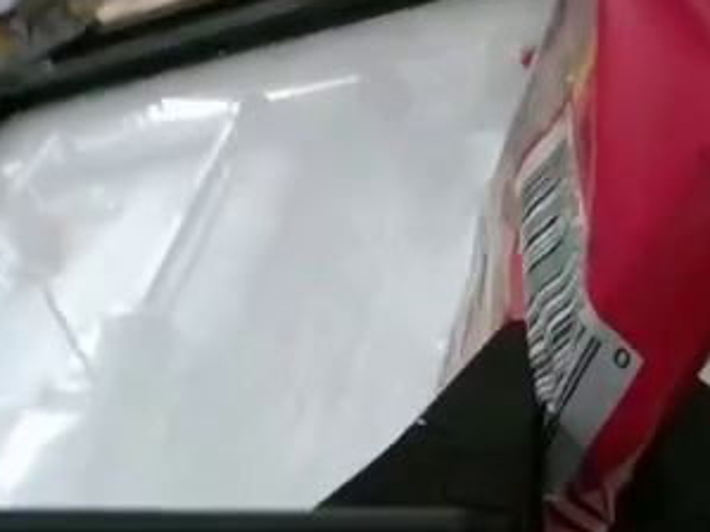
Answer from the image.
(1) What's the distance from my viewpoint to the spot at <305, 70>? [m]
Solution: About 0.38 m from the camera.
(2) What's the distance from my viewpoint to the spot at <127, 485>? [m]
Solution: Roughly 0.23 m from the viewpoint.
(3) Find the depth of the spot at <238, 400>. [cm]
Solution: Looks like 23 cm.
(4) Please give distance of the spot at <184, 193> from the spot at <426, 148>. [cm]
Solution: Approximately 11 cm.
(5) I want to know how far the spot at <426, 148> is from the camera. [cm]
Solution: Its depth is about 29 cm.
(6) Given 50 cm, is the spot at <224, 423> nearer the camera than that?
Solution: yep
